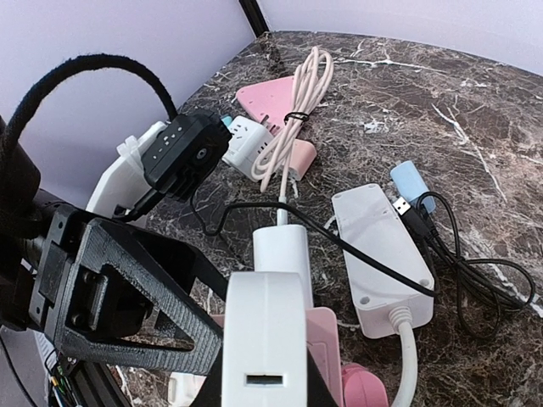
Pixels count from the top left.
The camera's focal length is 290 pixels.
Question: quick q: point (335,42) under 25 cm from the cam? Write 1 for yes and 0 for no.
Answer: 0

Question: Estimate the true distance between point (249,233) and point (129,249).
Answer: 22.8 cm

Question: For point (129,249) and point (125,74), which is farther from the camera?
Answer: point (125,74)

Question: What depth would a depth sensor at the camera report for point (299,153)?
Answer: 33.6 cm

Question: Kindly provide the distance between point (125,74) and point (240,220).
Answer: 40.9 cm

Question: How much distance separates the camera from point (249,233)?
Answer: 33.4 cm

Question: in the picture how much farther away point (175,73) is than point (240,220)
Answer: 23.6 cm

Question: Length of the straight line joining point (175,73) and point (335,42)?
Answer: 35.1 cm

